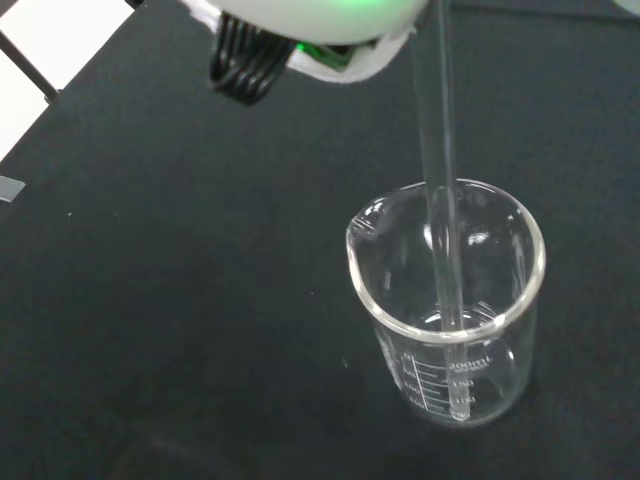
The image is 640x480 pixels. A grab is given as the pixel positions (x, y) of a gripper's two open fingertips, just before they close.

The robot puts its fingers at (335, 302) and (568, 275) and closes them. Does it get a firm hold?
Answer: Yes

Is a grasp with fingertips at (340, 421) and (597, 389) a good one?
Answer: No

